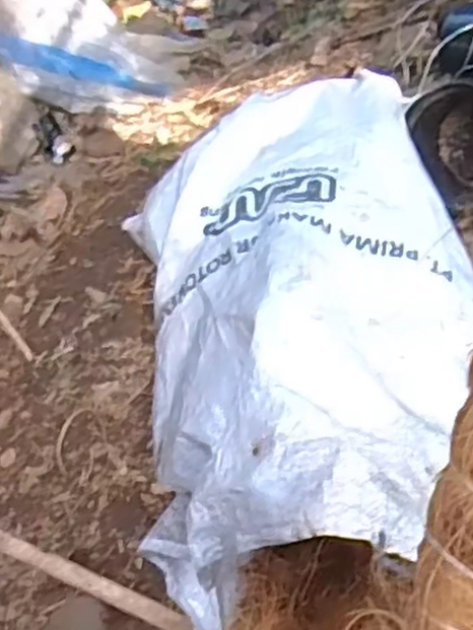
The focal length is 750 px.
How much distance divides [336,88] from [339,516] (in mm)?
744

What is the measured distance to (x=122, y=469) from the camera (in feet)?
3.136

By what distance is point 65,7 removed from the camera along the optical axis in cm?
162.3

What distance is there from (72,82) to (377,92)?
79.0cm

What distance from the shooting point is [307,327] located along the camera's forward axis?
64.1cm

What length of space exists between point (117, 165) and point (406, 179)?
0.671 m

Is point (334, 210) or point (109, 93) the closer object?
point (334, 210)

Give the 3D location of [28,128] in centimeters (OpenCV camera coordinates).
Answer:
(-39.4, -35.4, 146.5)

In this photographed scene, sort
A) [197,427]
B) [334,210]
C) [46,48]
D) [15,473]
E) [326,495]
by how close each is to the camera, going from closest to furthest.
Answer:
[326,495] < [197,427] < [334,210] < [15,473] < [46,48]

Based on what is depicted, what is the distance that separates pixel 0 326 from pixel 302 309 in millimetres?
685

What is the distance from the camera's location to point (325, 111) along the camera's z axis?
1.013 metres

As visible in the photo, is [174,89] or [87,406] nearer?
[87,406]

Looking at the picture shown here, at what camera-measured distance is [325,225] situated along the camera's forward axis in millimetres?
765

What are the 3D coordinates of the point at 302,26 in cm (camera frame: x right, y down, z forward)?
(15.9, -68.5, 181.5)

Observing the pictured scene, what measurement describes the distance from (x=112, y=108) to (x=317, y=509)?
1.269m

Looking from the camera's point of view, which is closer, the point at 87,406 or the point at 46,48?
the point at 87,406

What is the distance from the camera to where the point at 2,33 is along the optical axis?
154.6cm

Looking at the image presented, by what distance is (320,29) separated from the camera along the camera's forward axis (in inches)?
67.34

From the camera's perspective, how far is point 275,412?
558 millimetres

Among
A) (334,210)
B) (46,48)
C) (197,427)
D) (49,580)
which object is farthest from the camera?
(46,48)

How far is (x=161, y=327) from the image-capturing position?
2.807 ft

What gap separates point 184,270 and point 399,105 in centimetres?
40.4

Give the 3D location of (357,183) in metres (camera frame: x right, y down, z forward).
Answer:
(0.137, -0.149, 0.850)
